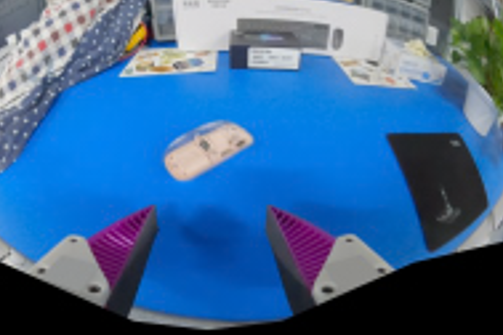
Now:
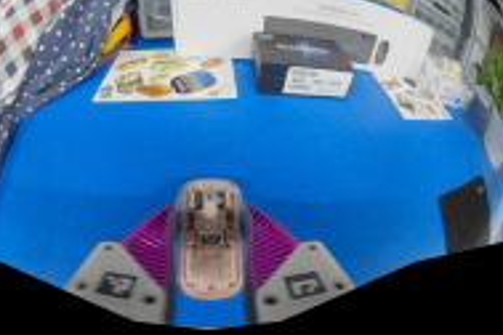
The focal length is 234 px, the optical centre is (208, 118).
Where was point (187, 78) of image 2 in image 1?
[184, 62]
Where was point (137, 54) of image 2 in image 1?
[151, 51]
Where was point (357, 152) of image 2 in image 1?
[299, 98]
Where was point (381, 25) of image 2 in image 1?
[331, 16]
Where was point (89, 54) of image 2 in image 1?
[117, 48]
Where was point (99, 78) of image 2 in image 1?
[124, 65]
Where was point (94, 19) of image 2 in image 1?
[121, 24]
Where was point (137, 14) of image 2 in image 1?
[151, 23]
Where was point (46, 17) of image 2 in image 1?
[88, 20]
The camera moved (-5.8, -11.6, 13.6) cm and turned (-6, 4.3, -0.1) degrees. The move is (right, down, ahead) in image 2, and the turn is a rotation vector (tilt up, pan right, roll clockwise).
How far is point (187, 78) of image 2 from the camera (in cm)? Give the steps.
Match in image 1: (184, 62)
Lens distortion: small
Corrected for the turn = (184, 62) rotated by (6, -4.3, 0.1) degrees = (165, 34)
Shift in y = 34 - 78 = -44 px
Pixels from centre = 34 - 118 = -84 px
Depth = (focal length * move down - pixels from centre * move ahead) / shift = (234 * (-11.6) - (-84) * 13.6) / (-44) = (-2714.4 - (-1142.4)) / (-44) = -1572 / (-44) = 35.7 cm
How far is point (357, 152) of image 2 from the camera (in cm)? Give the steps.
Match in image 1: (299, 98)
Lens distortion: too large to triangulate
Estimated depth ≈ 24.2 cm
